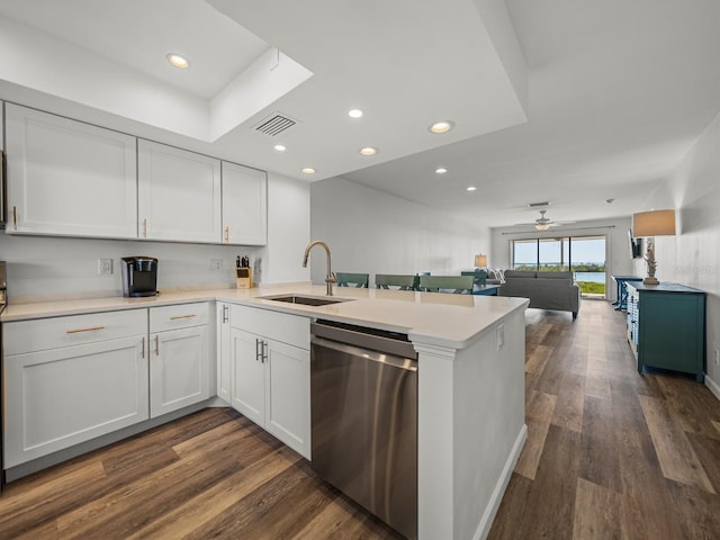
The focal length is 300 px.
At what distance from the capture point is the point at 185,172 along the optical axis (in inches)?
98.9

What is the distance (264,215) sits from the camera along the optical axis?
3.10m

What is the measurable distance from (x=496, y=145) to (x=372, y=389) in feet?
11.1

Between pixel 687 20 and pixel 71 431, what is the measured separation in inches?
166

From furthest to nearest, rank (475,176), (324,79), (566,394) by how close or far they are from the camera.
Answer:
1. (475,176)
2. (566,394)
3. (324,79)

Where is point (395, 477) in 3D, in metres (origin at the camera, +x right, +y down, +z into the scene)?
(0.14, 0.81, 1.16)

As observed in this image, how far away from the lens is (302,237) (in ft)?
11.3

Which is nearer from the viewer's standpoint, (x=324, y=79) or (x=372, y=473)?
(x=372, y=473)

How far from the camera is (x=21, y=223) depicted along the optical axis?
71.2 inches

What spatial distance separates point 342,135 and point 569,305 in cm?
574

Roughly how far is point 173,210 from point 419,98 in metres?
2.09

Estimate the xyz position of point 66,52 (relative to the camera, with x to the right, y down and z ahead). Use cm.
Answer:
(-173, -129, 175)

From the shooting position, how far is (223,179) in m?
2.77

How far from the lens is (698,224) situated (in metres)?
3.07

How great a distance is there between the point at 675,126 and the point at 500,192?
2891 mm

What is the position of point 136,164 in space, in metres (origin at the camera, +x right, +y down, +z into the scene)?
(-1.70, -0.80, 2.25)

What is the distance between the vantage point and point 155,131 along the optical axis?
2.16 m

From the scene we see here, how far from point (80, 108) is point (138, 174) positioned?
0.51 metres

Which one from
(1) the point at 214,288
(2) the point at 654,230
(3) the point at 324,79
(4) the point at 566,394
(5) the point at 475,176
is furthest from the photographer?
(5) the point at 475,176

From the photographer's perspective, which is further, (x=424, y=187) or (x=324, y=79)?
(x=424, y=187)

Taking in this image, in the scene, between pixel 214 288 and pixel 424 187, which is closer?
pixel 214 288

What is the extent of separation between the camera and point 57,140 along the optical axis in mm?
1923

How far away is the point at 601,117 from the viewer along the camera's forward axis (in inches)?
110
